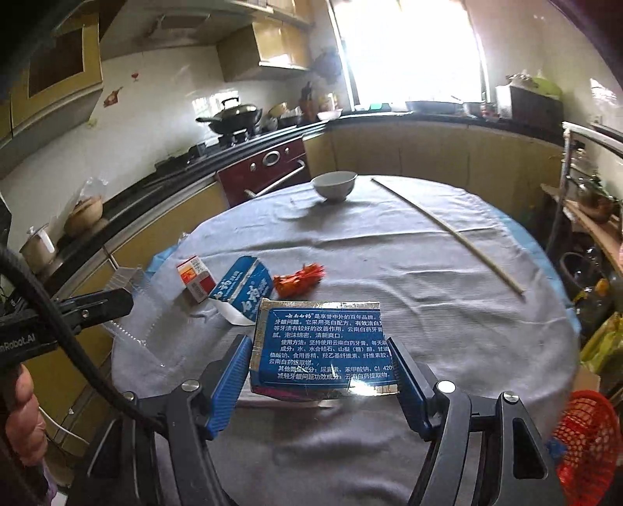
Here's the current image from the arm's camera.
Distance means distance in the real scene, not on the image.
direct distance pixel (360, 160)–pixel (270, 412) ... 147.6 centimetres
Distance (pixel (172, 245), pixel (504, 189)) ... 164.4 centimetres
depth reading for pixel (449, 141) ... 104.7 centimetres
